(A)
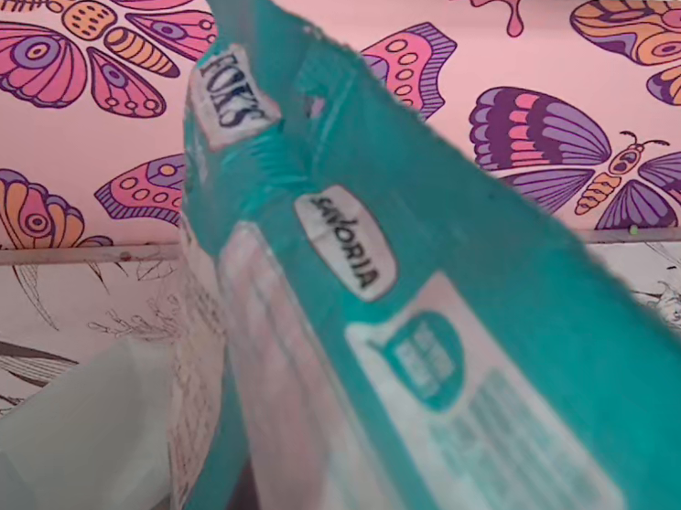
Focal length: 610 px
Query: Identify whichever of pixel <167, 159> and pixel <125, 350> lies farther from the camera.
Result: pixel <167, 159>
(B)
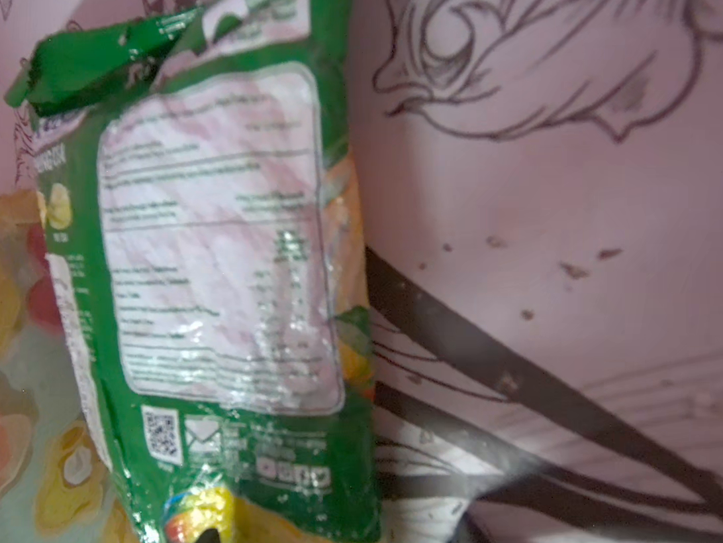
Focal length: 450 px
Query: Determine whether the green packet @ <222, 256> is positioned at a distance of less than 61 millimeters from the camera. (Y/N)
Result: N
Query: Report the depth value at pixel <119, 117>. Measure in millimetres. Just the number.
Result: 94
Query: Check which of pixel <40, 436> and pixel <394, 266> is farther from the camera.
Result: pixel <40, 436>
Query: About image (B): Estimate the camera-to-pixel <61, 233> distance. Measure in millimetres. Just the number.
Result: 110
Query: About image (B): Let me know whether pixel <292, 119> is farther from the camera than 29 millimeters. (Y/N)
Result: Y
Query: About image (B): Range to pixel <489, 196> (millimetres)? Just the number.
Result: 78
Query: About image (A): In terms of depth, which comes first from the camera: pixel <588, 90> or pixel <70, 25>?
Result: pixel <70, 25>
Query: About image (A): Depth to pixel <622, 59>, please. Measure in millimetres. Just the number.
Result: 540
